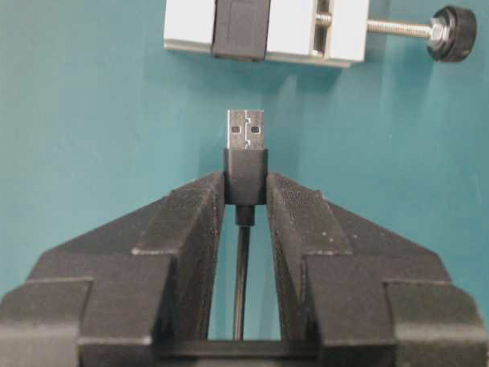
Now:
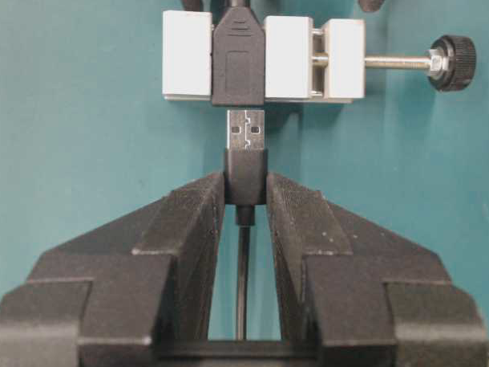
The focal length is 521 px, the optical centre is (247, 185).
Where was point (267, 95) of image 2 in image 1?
[268, 48]
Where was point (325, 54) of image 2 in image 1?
[329, 13]
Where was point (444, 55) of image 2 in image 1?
[445, 25]
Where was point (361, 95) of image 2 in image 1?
[362, 59]
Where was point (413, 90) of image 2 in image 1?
[411, 59]
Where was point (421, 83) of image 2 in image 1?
[419, 52]
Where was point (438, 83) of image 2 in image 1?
[437, 54]
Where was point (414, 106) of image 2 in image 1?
[412, 75]
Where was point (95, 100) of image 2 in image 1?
[92, 50]
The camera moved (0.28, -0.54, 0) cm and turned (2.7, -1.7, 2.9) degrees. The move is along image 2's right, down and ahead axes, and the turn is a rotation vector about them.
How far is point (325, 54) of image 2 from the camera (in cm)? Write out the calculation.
Match in image 1: (329, 13)
Lens distortion: small
Without the rotation = (329, 13) rotated by (-2.7, 1.7, -2.9) degrees = (335, 35)
Parallax in y = 35 - 54 = -19 px
Pixels from centre = 35 - 185 = -150 px
Depth = (focal length * move down - pixels from centre * move ahead) / parallax = (521 * (-0.54) - (-150) * 0) / (-19) = (-281.34 - 0) / (-19) = -281.34 / (-19) = 14.8 cm
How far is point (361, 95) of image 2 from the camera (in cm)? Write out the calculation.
Match in image 1: (362, 59)
Lens distortion: small
Without the rotation = (362, 59) rotated by (-2.7, 1.7, -2.9) degrees = (371, 78)
Parallax in y = 78 - 95 = -17 px
Pixels from centre = 78 - 185 = -107 px
Depth = (focal length * move down - pixels from centre * move ahead) / parallax = (521 * (-0.54) - (-107) * 0) / (-17) = (-281.34 - 0) / (-17) = -281.34 / (-17) = 16.5 cm
